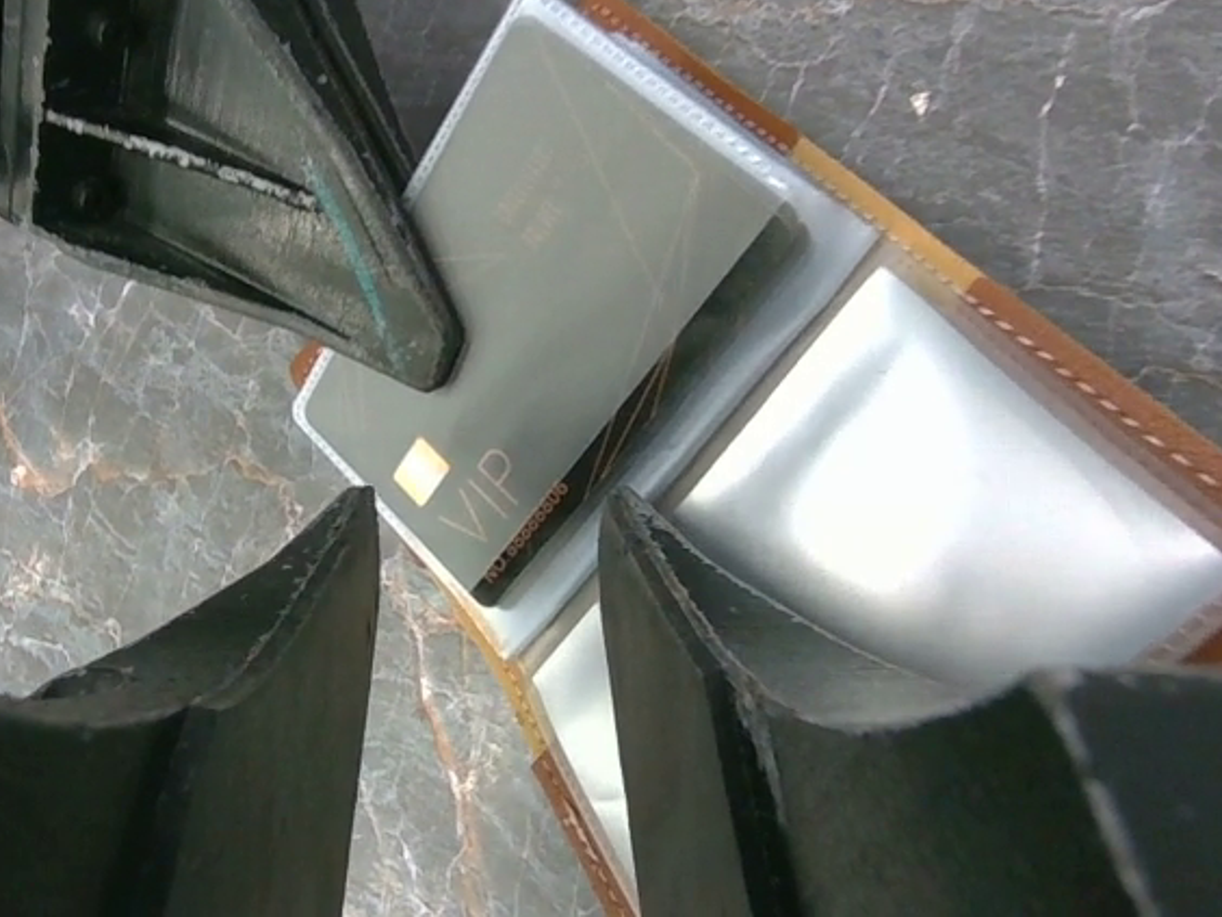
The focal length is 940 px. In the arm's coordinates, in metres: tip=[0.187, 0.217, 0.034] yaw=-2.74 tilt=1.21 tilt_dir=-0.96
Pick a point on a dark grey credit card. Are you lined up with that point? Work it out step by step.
Dark grey credit card: pixel (594, 211)
Where the gripper would land, going straight down: (527, 516)
Error right in the picture ~ 0.022 m
Error up in the picture ~ 0.043 m
Picture right, in the arm's axes = (cos(yaw), sin(yaw)) = (cos(-2.74), sin(-2.74)) = (-0.920, -0.391)
Picture up, in the arm's axes = (-sin(yaw), cos(yaw)) = (0.391, -0.920)
Move = error right * picture right + error up * picture up = 0.022 * (-0.920, -0.391) + 0.043 * (0.391, -0.920) = (-0.003, -0.048) m
Goal = tip + move = (0.187, 0.217) + (-0.003, -0.048) = (0.184, 0.169) m
Length of the move = sqrt((-0.003)**2 + (-0.048)**2) = 0.048 m
Lined up (within 0.02 m)? 0.048 >= 0.02, so no
